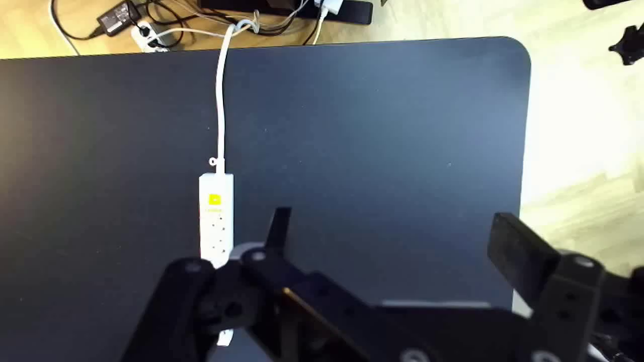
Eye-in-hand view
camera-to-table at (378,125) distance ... 0.644 m
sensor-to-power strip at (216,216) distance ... 0.667 m
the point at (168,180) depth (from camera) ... 0.660 m
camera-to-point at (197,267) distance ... 0.107 m
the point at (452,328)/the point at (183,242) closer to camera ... the point at (452,328)
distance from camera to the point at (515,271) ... 0.140 m
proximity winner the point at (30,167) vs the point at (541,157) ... the point at (30,167)
